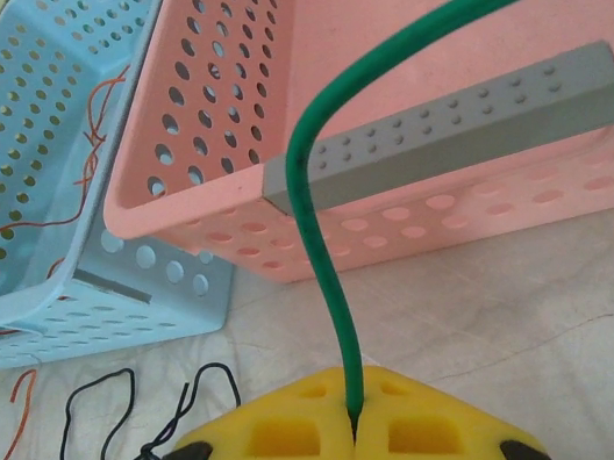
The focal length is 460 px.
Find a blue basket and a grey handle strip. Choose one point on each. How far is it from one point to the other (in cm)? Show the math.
Blue basket: at (115, 293), depth ≈ 15.5 cm
Grey handle strip: at (563, 96), depth ≈ 8.6 cm
Gap in the image plane ≈ 12.9 cm
Depth gap = 15.5 - 8.6 = 6.9 cm
Distance = √(gap in the image plane² + depth gap²) = √(12.9² + 6.9²) = 14.6 cm
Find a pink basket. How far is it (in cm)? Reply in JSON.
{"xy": [263, 20], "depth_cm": 26.1}
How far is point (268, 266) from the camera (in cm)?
18.0
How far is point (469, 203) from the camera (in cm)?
14.0
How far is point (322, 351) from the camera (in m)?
0.181
